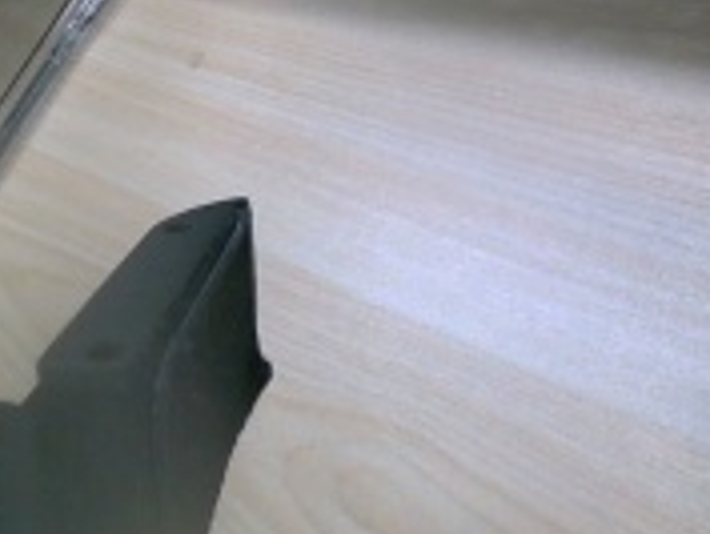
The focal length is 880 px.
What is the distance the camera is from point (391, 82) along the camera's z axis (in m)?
0.208

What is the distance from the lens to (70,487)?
0.074m

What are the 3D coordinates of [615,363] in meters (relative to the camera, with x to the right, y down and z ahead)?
(0.046, 0.017, 0.152)

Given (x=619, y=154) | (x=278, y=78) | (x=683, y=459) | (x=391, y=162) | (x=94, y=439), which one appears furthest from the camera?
(x=278, y=78)

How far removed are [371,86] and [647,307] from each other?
0.299 feet

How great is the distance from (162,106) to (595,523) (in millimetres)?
169

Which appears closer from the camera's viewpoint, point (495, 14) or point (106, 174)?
point (495, 14)

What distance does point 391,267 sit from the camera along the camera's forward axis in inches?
7.36

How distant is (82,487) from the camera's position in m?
0.074

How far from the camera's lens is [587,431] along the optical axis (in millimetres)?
150

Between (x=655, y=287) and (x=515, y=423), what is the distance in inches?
1.39

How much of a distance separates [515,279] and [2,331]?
15.2cm

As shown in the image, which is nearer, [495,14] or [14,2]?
[495,14]

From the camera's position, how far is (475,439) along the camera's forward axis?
0.530 feet

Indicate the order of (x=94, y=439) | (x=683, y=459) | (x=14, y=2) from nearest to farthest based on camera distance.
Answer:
1. (x=94, y=439)
2. (x=683, y=459)
3. (x=14, y=2)

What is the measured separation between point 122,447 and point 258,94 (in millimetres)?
170

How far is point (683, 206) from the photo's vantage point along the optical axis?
156 millimetres

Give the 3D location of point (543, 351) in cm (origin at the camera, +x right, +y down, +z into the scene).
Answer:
(3.5, 1.5, 16.0)

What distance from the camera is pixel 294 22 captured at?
23.5 cm

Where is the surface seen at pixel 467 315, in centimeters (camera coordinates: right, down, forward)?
(2.3, 0.9, 17.2)

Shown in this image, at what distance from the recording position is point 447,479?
0.162 m

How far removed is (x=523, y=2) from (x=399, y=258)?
0.218ft

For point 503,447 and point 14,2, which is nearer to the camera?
point 503,447
